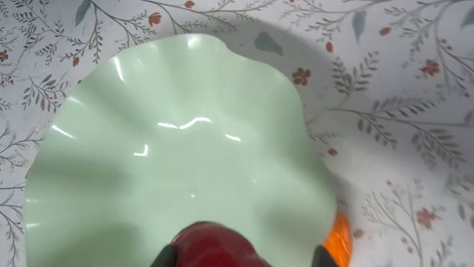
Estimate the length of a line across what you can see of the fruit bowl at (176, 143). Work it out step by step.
True size ≈ 21.9 cm
Edges: (25, 223), (309, 143)
Apparent size = √((309 - 25)² + (223 - 143)²) = 295 px
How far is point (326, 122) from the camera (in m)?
0.237
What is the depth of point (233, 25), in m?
0.278
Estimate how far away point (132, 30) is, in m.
0.302
